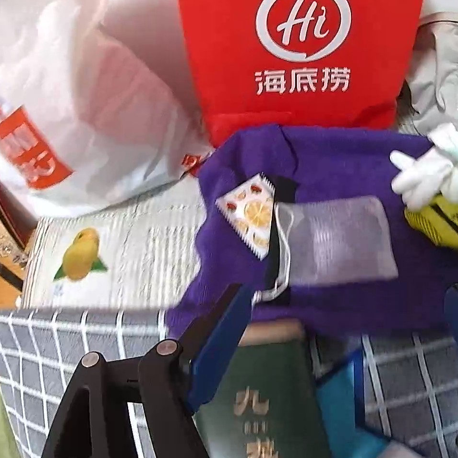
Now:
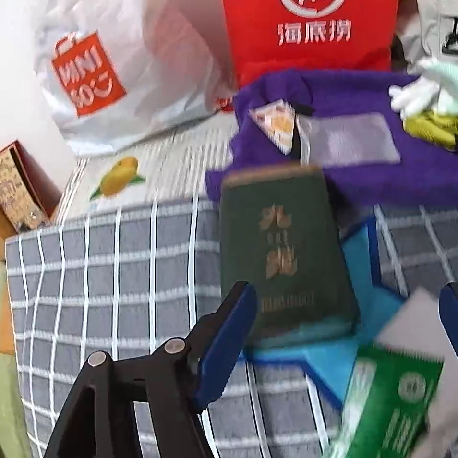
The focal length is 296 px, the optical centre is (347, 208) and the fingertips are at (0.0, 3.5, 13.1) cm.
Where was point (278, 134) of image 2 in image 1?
[252, 232]
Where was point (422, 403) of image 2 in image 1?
out of view
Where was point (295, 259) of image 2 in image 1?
[276, 451]
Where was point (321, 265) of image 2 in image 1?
[302, 452]
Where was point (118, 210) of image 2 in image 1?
[83, 316]
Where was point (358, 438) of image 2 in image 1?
out of view
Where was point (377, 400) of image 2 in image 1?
out of view
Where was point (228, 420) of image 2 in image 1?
out of view
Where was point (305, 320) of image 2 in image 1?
out of view
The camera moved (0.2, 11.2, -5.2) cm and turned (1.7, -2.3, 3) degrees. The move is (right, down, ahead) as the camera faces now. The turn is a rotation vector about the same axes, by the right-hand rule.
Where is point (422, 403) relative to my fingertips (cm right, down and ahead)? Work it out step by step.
Match in image 1: out of view, so can't triangulate
Depth by eye: about 14.9 cm
Right of the camera: about 4.6 cm
Down from the camera: about 12.0 cm
Offset = (right, down, depth) - fingertips = (4.6, 12.0, 14.9) - (0.0, 3.5, 13.1) = (4.6, 8.5, 1.8) cm
If I closed now, would that point be between the fingertips? no
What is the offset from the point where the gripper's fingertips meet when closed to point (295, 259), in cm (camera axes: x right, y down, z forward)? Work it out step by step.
Match in image 1: (276, 451)
Lens distortion: too large to triangulate
Depth by eye: about 17.1 cm
Right of the camera = (x - centre x) * depth / focal length = (295 - 347) * 17.1 / 296 = -3.0 cm
Down from the camera = (y - centre y) * depth / focal length = (259 - 208) * 17.1 / 296 = 2.9 cm
Offset = (right, down, depth) - fingertips = (-3.0, 2.9, 17.1) - (0.0, 3.5, 13.1) = (-3.0, -0.6, 4.0) cm
If I closed now, would that point be between the fingertips? no
